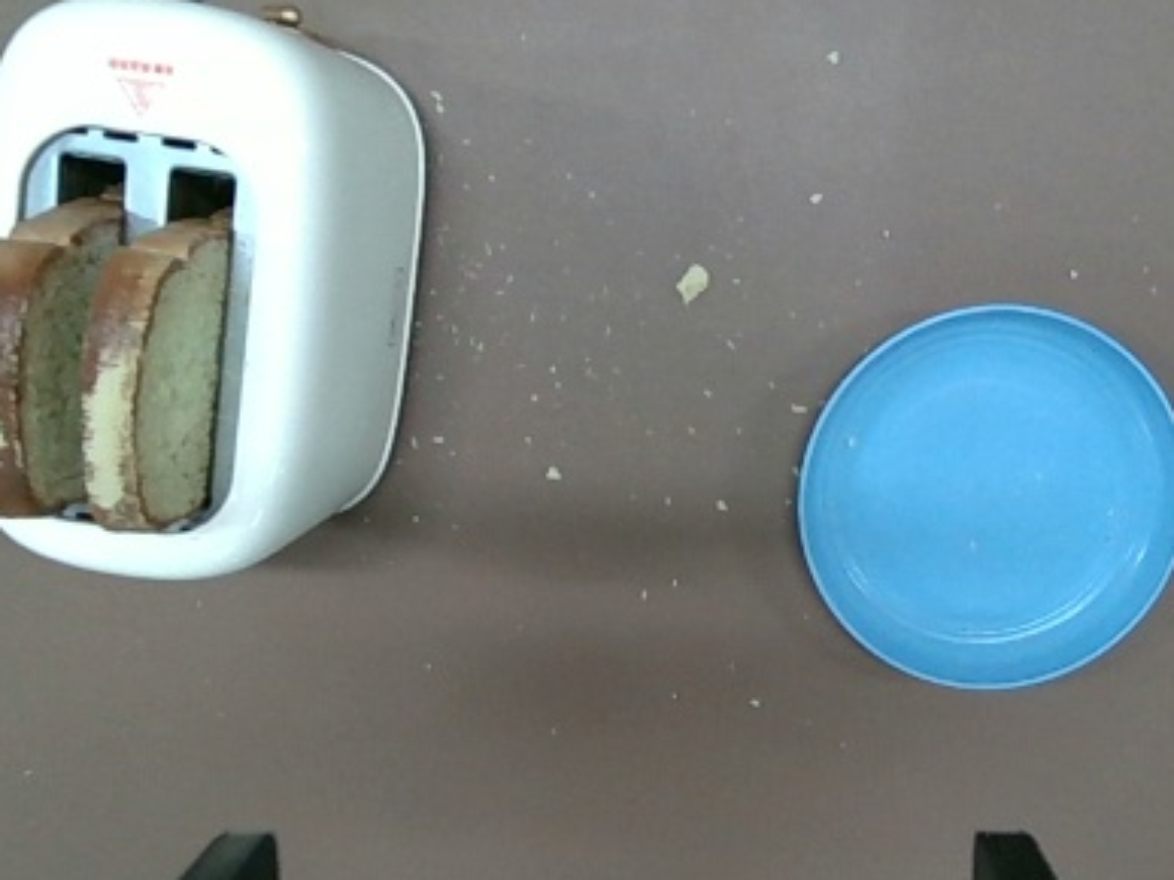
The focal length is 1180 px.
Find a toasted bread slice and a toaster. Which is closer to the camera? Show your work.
Toasted bread slice: pixel (153, 362), depth: about 38.7 cm
Toaster: pixel (192, 110), depth: about 43.1 cm
Depths: 38.7 < 43.1
Closer: toasted bread slice
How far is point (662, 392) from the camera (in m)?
0.611
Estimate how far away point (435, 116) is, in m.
0.589
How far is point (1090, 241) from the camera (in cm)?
59.9
